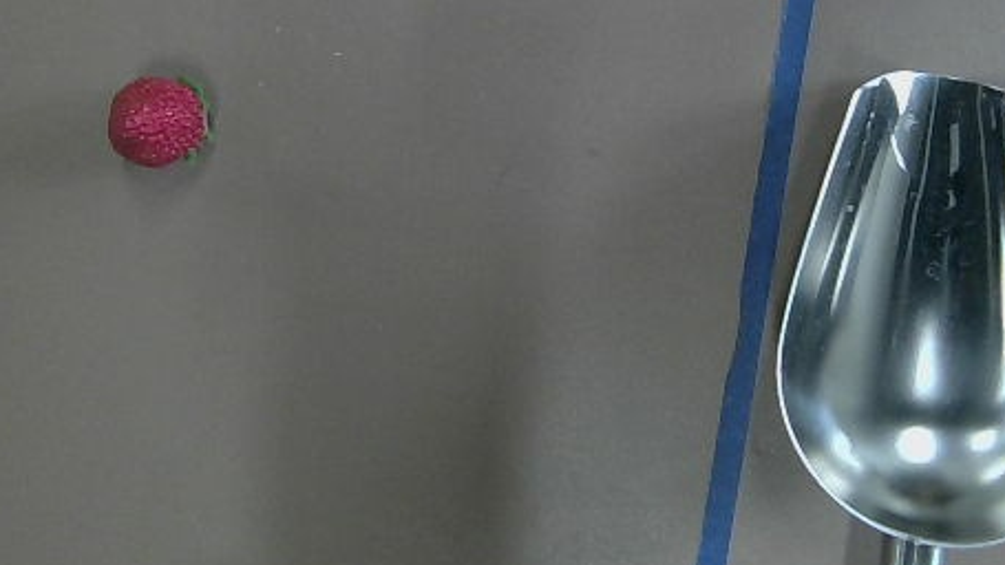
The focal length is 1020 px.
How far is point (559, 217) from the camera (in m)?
0.356
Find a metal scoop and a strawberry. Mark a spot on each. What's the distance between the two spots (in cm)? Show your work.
Metal scoop: pixel (942, 338), depth ~ 32.3 cm
Strawberry: pixel (160, 126), depth ~ 34.1 cm
Offset in the image plane ~ 26.3 cm
Depth offset = 34.1 - 32.3 = 1.8 cm
Distance = sqrt(offset in the image plane**2 + depth offset**2) = sqrt(26.3**2 + 1.8**2) = 26.4 cm
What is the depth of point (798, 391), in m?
0.326
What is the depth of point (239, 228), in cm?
36.3
